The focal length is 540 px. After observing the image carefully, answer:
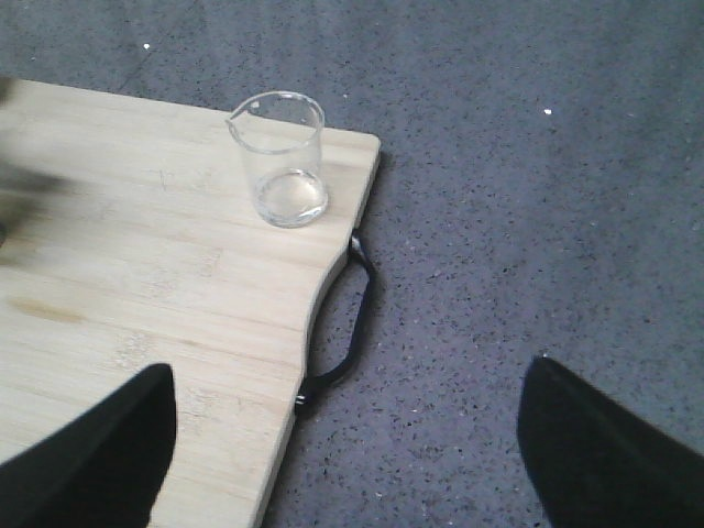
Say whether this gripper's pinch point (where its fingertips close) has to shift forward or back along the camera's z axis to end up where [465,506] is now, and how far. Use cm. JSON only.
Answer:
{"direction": "forward", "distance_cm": 11.6}

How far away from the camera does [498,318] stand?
292 mm

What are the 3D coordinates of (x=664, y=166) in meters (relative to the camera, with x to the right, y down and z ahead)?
(0.208, -0.058, 0.366)

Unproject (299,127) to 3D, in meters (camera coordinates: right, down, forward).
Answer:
(-0.031, -0.069, 0.298)

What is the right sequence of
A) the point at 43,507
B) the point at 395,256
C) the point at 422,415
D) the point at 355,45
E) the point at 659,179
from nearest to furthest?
1. the point at 43,507
2. the point at 422,415
3. the point at 395,256
4. the point at 659,179
5. the point at 355,45

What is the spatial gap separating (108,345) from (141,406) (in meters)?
0.187

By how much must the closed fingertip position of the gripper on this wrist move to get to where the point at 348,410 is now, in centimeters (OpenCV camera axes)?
(-0.5, 4.4, 14.3)

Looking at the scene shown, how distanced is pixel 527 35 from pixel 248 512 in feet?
1.424

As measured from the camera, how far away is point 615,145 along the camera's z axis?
38.1 centimetres

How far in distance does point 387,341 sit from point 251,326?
71mm

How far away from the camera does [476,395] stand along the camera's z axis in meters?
0.264

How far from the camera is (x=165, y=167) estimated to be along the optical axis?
13.53 inches

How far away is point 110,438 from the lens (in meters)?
0.085

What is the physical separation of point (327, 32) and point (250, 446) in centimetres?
37.2

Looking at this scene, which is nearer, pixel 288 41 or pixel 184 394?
pixel 184 394

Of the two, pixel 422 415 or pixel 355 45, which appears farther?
pixel 355 45

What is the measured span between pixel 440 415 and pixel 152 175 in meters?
0.225

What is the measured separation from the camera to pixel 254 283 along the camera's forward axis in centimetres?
28.6

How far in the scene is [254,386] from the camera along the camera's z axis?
249mm

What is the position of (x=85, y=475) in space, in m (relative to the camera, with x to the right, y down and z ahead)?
(-0.039, 0.032, 0.078)

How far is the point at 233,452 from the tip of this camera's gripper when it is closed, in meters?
0.135

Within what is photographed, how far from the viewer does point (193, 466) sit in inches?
8.92

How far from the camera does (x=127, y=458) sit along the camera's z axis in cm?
9.1

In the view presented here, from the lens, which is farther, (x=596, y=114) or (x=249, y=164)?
(x=596, y=114)

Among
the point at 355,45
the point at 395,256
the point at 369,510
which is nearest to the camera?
the point at 369,510

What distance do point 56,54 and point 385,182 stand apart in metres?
0.312

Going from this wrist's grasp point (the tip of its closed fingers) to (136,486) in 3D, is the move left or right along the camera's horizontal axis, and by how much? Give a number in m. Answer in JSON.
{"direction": "left", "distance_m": 0.039}
